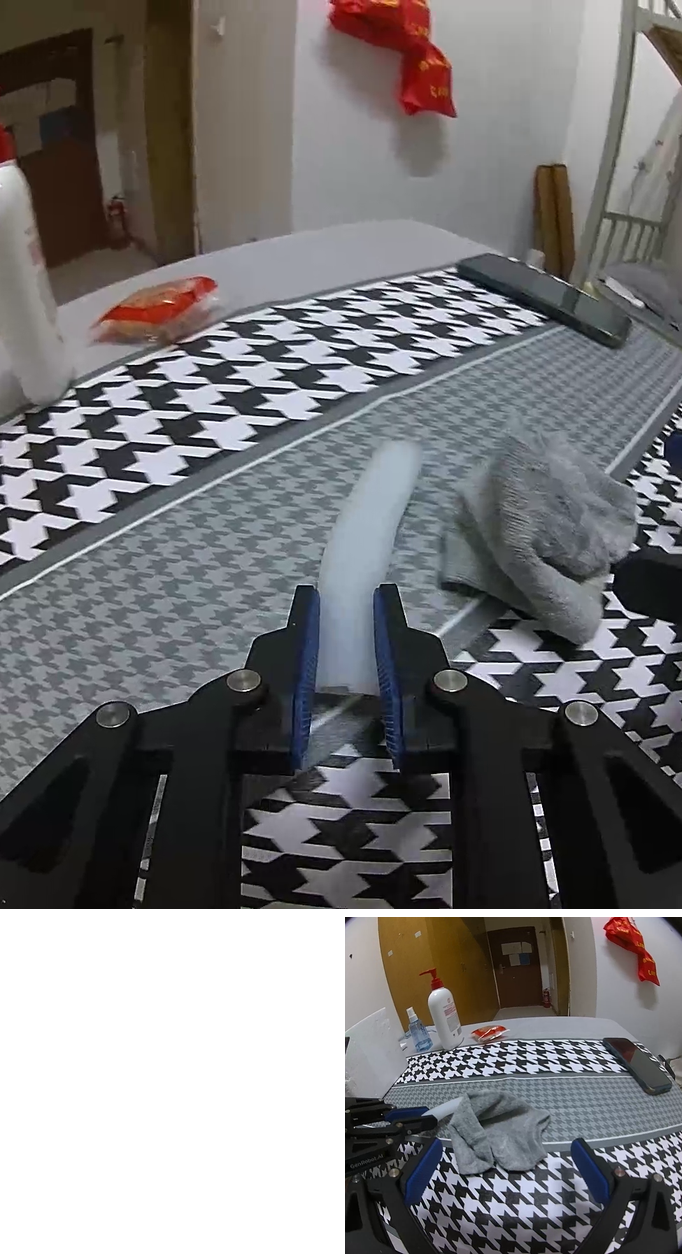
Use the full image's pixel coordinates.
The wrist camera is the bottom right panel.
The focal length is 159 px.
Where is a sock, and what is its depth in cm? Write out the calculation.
Pixel: (501, 1124)
Endpoints: (495, 1088), (502, 1167)
Apparent span = √((502 - 495)² + (1167 - 1088)²) = 79 px
Actual span ≈ 7.6 cm
Depth = focal length · actual span / apparent span = 159 · 7.6 / 79 = 15.3 cm
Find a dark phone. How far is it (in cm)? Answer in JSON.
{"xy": [638, 1067], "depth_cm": 19.5}
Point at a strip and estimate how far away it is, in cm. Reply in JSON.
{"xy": [446, 1110], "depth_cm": 18.1}
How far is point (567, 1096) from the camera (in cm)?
19.3
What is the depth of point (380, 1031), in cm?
23.2
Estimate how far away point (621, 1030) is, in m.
0.325
